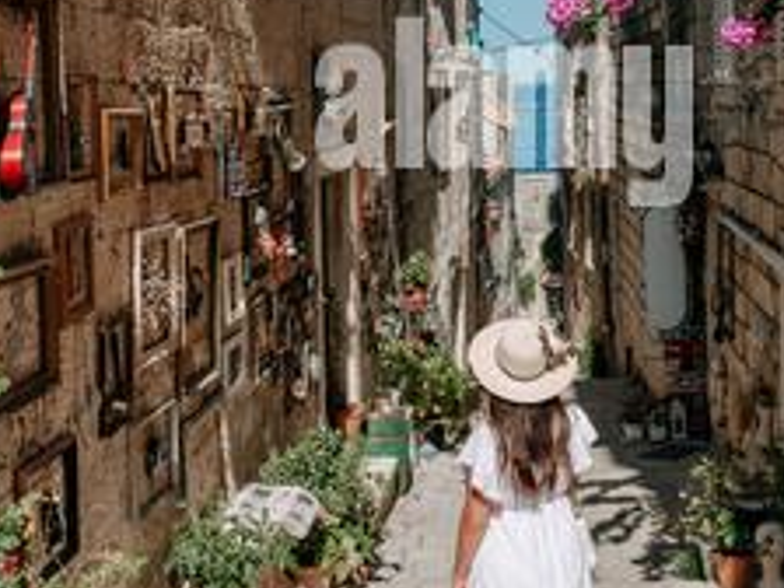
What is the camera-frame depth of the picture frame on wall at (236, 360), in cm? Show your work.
Edges: (235, 333), (235, 388)
Actual span parallel to the image plane: about 28.7 cm
Apparent span = 388 - 333 = 55 px
Focal length: about 1290 px
Depth = focal length * actual span / apparent span = 1290 * 28.7 / 55 = 673.1 cm
